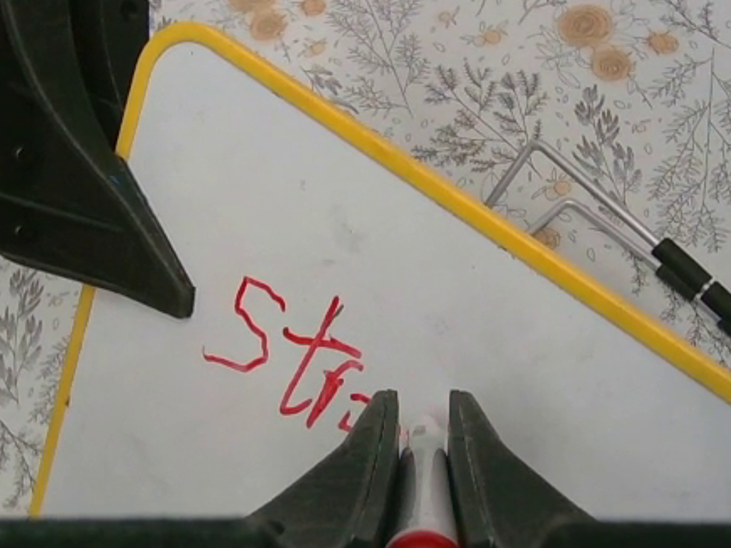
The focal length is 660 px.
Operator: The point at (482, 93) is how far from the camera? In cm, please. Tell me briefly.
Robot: The camera is 46.1 cm from the point at (482, 93).
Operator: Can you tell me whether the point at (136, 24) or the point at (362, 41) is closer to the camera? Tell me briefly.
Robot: The point at (136, 24) is closer.
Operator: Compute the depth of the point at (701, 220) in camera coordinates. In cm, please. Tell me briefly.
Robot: It's about 38.1 cm away.
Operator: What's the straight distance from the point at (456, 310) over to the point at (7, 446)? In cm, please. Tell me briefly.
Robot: It comes to 35.2 cm.
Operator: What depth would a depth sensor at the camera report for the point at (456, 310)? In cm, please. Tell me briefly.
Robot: 19.3 cm or so.
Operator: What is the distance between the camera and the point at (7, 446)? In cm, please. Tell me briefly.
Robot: It's roughly 42.2 cm from the lens.
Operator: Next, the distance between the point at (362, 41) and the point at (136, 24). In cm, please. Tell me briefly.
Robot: Straight line: 27.2 cm.
